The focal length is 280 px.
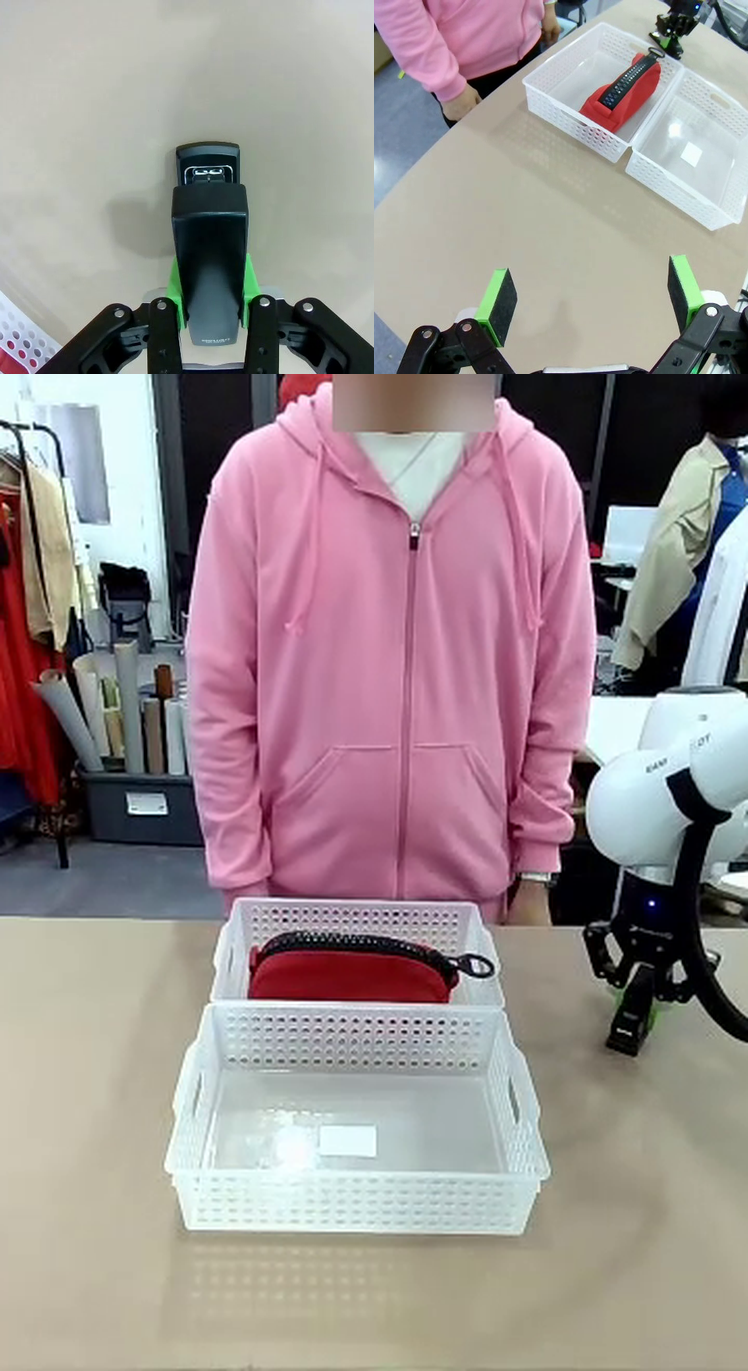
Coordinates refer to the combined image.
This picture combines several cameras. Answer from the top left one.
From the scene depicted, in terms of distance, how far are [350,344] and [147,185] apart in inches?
4.83

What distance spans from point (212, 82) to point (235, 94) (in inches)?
0.50

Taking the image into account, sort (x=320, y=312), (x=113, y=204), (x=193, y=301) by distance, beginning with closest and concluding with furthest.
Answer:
(x=320, y=312) → (x=193, y=301) → (x=113, y=204)

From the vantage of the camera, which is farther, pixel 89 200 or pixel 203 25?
pixel 89 200

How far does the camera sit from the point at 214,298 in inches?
4.48

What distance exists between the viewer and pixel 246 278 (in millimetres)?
121

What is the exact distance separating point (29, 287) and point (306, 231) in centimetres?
20.5

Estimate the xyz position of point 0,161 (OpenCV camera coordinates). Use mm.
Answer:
(-119, -17, 152)

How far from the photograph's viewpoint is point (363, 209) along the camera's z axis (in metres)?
0.153

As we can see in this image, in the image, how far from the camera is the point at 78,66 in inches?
5.15

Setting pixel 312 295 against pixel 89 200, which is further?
pixel 312 295

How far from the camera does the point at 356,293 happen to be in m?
0.179

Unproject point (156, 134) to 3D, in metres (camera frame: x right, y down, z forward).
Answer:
(-0.016, -0.027, 0.143)

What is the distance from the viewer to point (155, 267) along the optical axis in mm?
174

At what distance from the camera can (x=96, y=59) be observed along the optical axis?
0.425 feet

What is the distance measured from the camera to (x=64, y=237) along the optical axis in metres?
0.170

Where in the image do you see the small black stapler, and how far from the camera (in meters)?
(209, 249), 0.101 meters

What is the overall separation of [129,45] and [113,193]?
0.080 m
